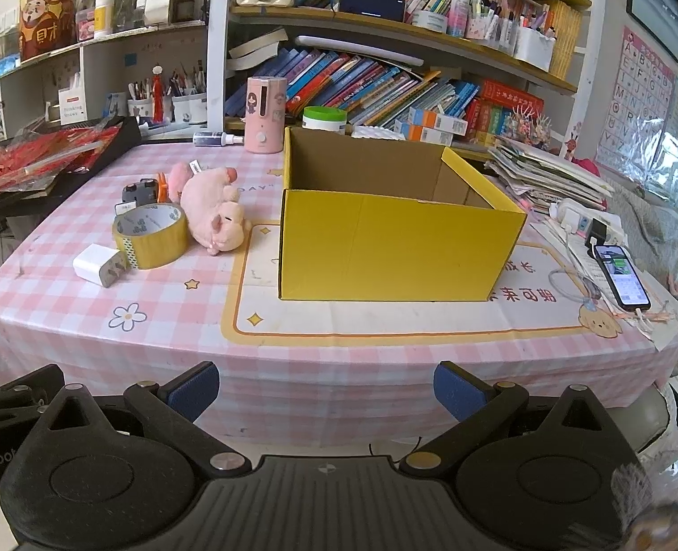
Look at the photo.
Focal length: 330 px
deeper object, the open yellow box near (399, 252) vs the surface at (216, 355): the open yellow box near (399, 252)
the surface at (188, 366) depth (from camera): 27.5 centimetres
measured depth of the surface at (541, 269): 46.9 centimetres
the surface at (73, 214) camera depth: 41.4 centimetres
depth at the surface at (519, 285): 42.1 centimetres
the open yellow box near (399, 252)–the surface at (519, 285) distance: 22.6 centimetres
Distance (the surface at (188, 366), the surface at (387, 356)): 18.3 centimetres
